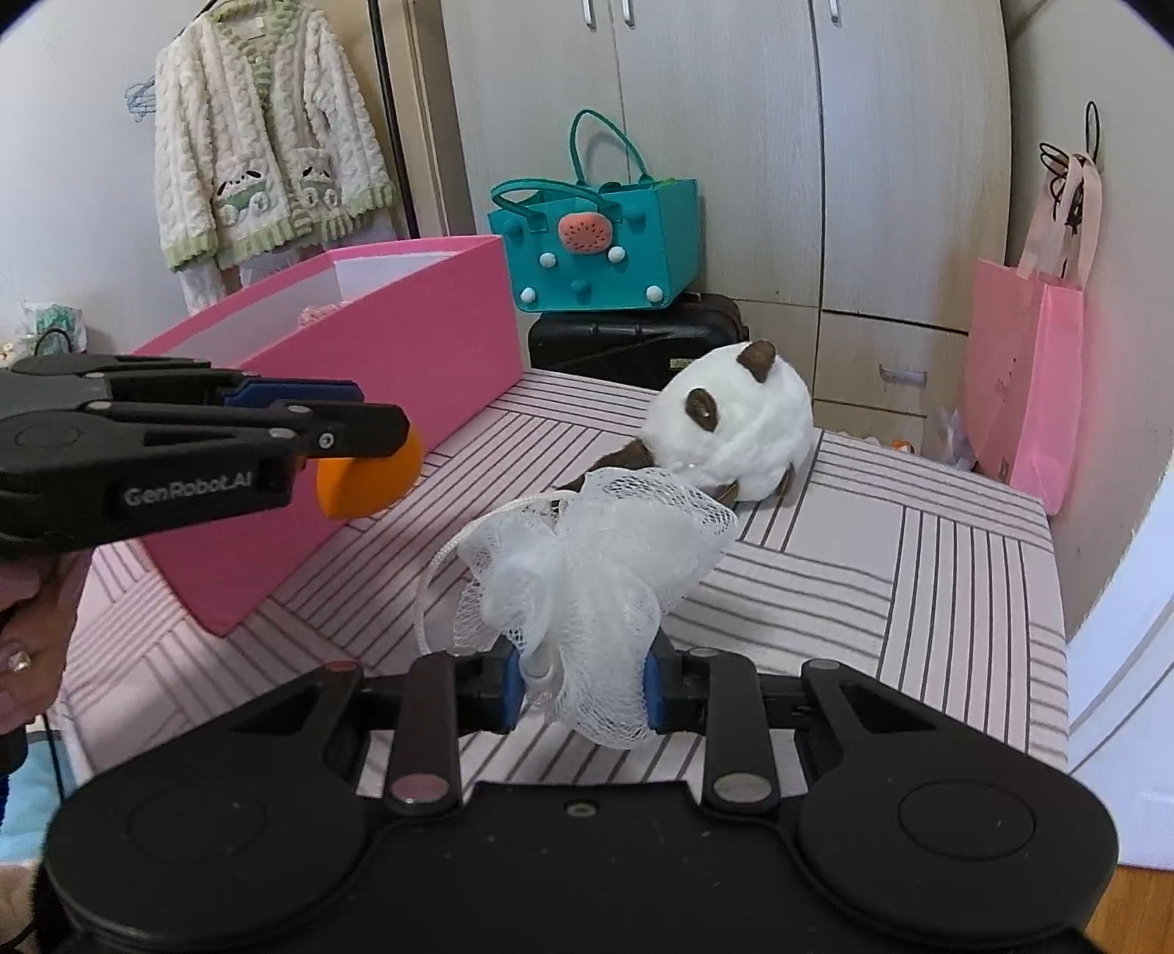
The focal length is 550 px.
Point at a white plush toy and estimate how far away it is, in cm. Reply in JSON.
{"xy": [727, 425], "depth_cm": 22.9}
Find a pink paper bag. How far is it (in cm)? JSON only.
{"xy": [1021, 392], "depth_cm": 45.2}
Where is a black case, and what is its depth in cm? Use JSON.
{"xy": [642, 349], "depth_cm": 84.4}
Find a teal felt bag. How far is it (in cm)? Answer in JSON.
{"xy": [609, 246], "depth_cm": 78.2}
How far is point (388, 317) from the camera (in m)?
0.27
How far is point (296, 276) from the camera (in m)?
0.40
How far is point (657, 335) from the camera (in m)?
0.83
